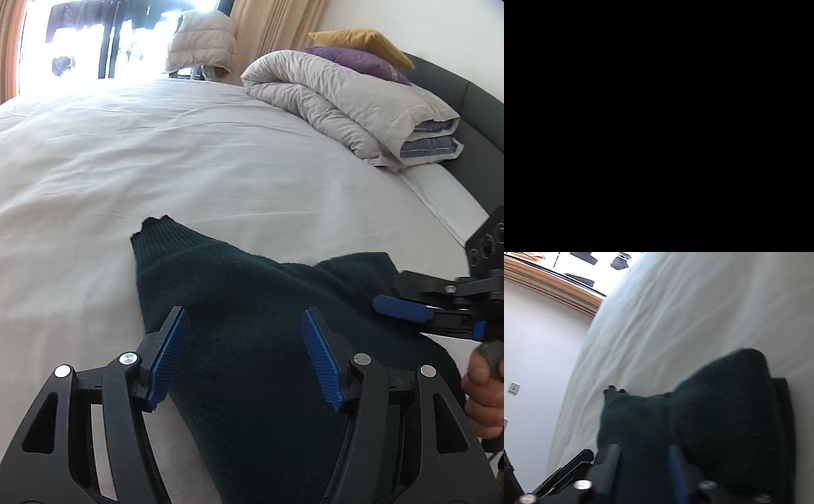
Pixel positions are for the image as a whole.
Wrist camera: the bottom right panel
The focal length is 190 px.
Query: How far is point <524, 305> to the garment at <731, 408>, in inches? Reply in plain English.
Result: The 3D distance between point <524, 305> and the garment at <731, 408> comes to 86.6in.
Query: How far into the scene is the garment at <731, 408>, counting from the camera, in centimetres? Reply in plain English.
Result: The garment at <731, 408> lies at roughly 9.7cm from the camera.
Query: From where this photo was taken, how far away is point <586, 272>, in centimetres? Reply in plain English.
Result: Along the camera's viewing axis, point <586, 272> is 275.8cm out.
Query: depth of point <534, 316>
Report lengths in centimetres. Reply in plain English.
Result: Point <534, 316> appears at a camera distance of 157.0cm.
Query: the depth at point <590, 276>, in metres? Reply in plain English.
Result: Along the camera's viewing axis, point <590, 276> is 2.797m out.
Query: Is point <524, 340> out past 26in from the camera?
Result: yes
